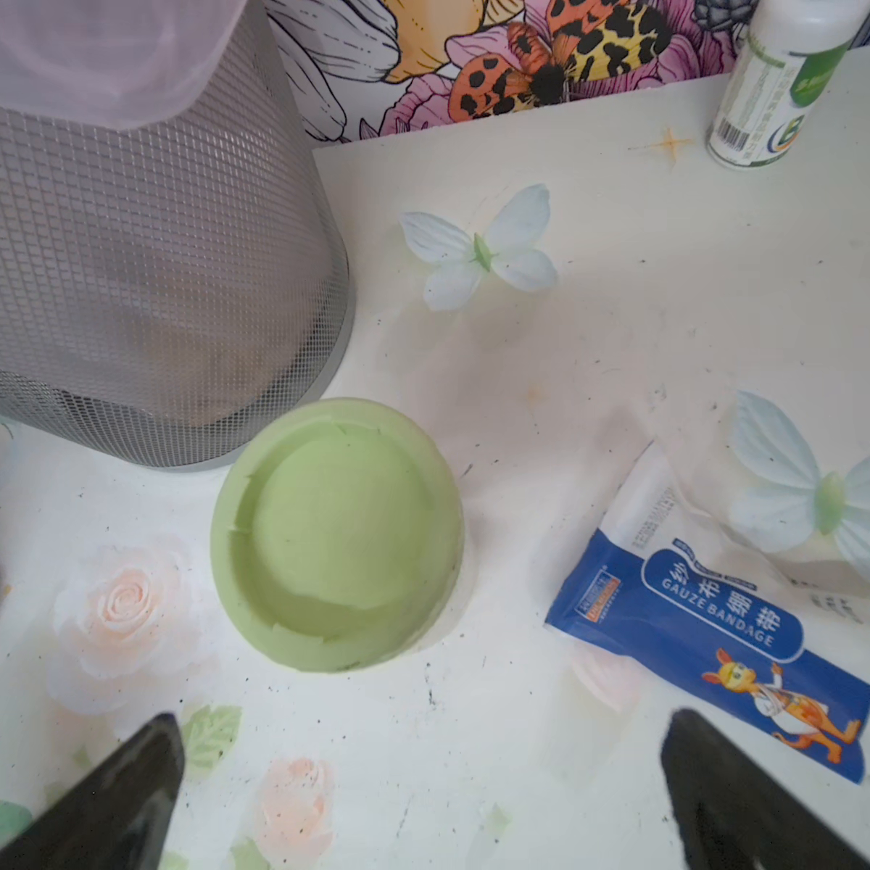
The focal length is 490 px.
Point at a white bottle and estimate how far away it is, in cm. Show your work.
Pixel: (770, 83)
Edges: (742, 48), (821, 94)
Apparent size = √((821 - 742)² + (94 - 48)²) = 91 px
Actual size ≈ 4.9 cm
Distance = focal length · actual size / apparent size = 490 · 4.9 / 91 = 26.4 cm
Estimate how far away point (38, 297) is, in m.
0.18
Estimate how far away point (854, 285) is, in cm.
28.0
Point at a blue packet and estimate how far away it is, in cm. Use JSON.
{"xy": [710, 641], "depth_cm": 21.2}
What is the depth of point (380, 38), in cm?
33.0
